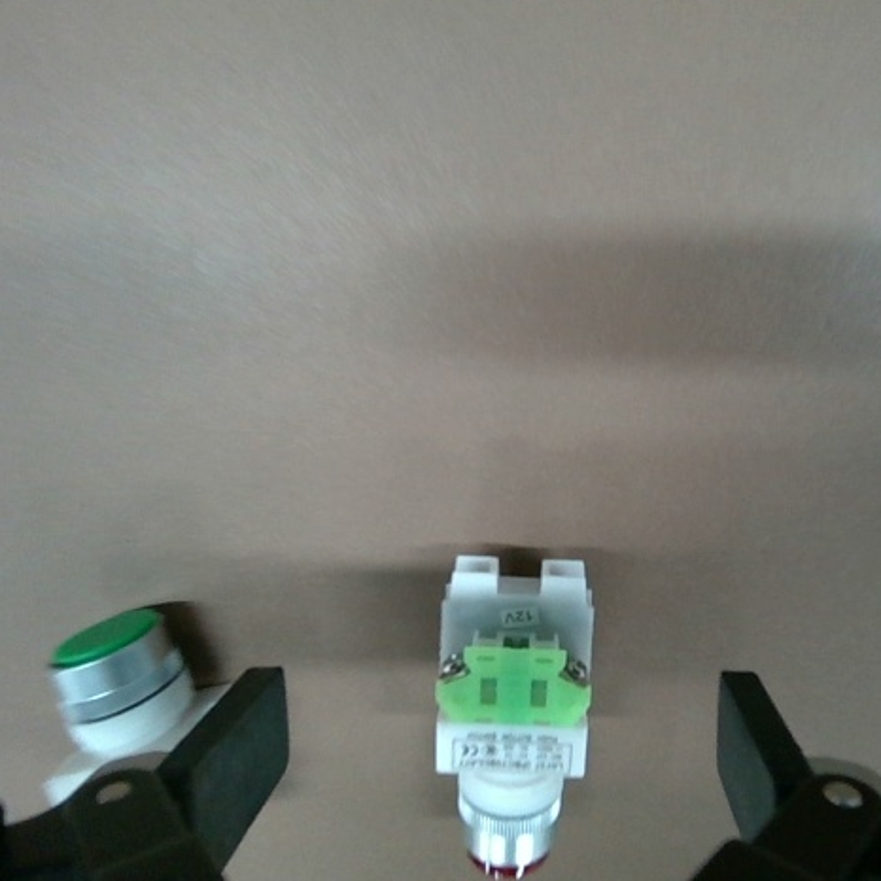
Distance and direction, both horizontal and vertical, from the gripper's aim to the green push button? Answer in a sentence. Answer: In the plane perpendicular to the gripper's axis, the tool must move to align with the green push button by 10.0 centimeters left and 1.0 centimeters up.
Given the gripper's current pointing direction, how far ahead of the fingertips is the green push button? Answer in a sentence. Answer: Looking down the gripper's axis, the fingertips are behind the green push button by 1.9 centimeters.
